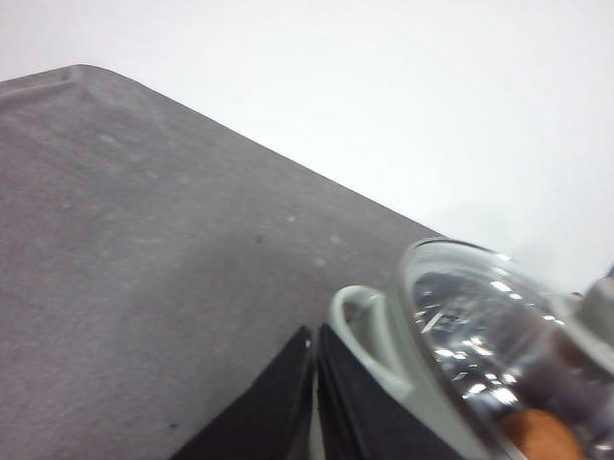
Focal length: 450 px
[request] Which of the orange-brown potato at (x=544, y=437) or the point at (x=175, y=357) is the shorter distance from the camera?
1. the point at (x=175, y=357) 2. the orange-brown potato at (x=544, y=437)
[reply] 2.
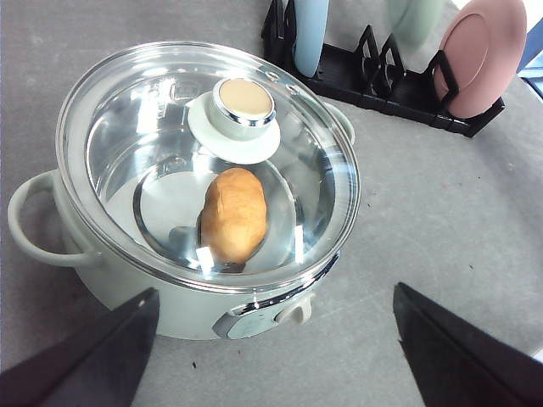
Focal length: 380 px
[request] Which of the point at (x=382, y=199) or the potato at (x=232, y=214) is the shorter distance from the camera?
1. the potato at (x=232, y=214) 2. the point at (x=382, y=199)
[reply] 1.
